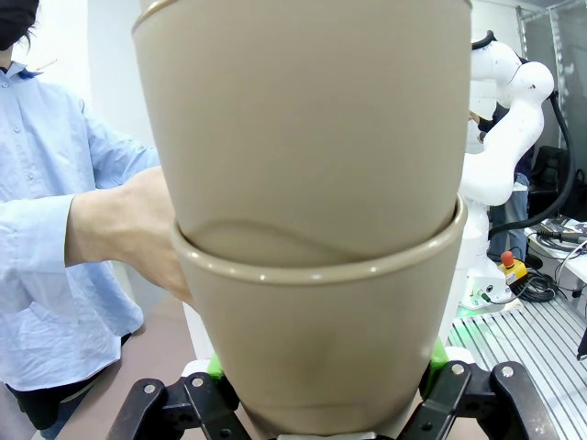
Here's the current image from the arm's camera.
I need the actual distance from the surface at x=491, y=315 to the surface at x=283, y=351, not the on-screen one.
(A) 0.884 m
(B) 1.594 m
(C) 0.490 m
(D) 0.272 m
A
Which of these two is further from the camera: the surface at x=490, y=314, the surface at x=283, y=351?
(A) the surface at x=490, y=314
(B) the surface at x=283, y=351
A
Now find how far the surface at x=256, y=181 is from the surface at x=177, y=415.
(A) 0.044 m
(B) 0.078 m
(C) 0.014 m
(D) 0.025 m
B
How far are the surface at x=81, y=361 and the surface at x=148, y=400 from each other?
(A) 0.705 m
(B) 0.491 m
B
